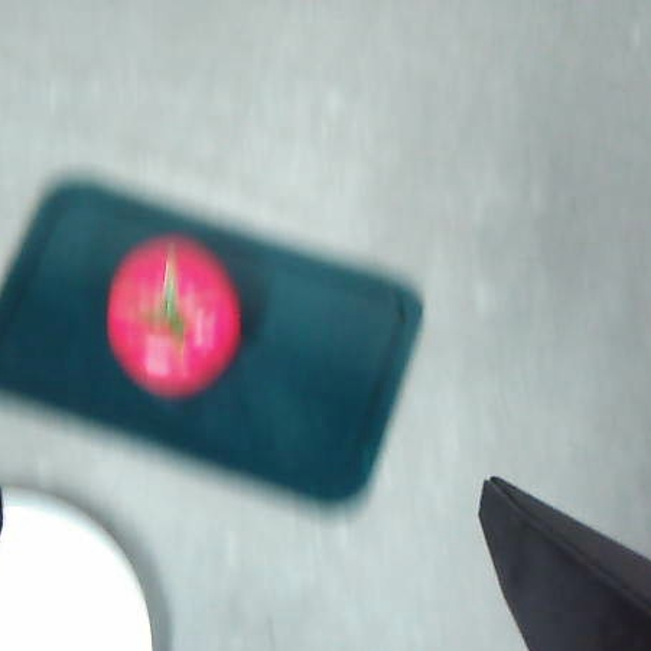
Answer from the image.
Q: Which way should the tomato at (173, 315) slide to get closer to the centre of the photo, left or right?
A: Right.
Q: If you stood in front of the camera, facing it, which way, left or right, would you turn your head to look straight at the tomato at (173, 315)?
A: Right.
